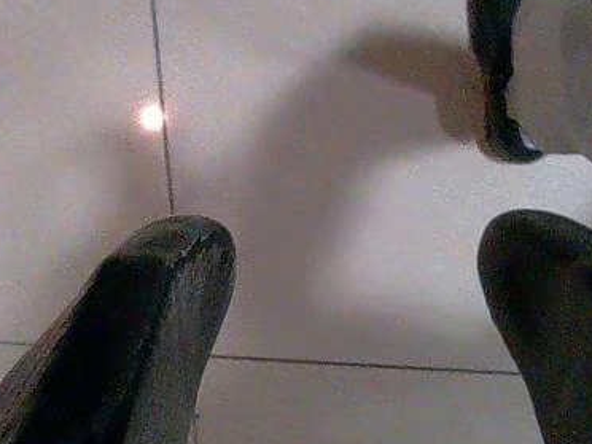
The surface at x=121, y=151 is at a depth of 633 mm.
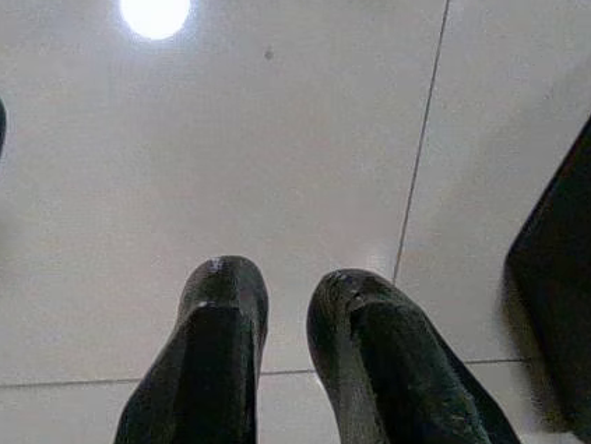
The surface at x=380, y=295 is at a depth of 86 mm.
